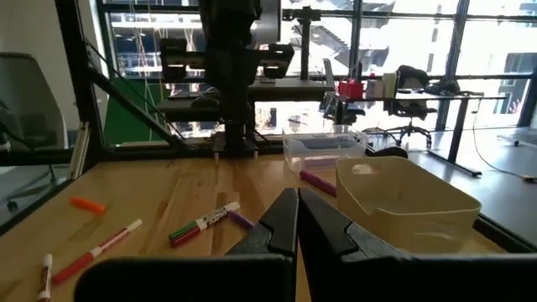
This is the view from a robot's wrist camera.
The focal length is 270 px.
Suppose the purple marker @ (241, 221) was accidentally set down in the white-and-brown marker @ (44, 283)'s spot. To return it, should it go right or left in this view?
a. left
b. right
b
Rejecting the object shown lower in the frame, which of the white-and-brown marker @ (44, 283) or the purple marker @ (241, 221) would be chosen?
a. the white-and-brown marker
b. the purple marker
b
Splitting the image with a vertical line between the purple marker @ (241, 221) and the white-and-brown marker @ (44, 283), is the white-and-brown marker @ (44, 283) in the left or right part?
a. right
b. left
b
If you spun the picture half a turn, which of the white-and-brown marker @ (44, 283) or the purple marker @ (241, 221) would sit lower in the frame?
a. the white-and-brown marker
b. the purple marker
b
